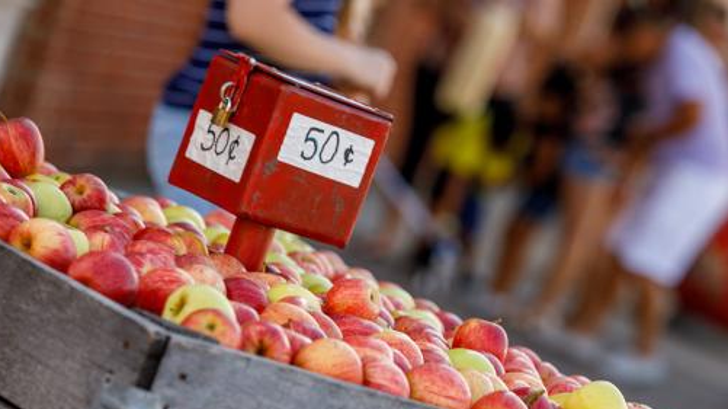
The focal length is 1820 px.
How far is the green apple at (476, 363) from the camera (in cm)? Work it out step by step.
Endpoints: (449, 356), (493, 365)
Real size: about 8.2 cm
Apparent size = sqrt((493 - 449)^2 + (365 - 356)^2) = 45 px
Distance = focal length * real size / apparent size = 1820 * 8.2 / 45 = 331.6 cm
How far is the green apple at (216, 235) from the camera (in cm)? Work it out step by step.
Endpoints: (205, 231), (230, 231)
Real size: about 5.1 cm
Apparent size = 230 - 205 = 25 px
Distance = focal length * real size / apparent size = 1820 * 5.1 / 25 = 371.3 cm
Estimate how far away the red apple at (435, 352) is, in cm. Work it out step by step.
Endpoints: (416, 342), (450, 364)
Real size: about 7.1 cm
Apparent size = sqrt((450 - 416)^2 + (364 - 342)^2) = 40 px
Distance = focal length * real size / apparent size = 1820 * 7.1 / 40 = 323.1 cm
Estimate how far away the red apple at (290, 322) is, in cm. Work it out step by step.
Endpoints: (264, 309), (326, 335)
Real size: about 11.1 cm
Apparent size = sqrt((326 - 264)^2 + (335 - 309)^2) = 67 px
Distance = focal length * real size / apparent size = 1820 * 11.1 / 67 = 301.5 cm
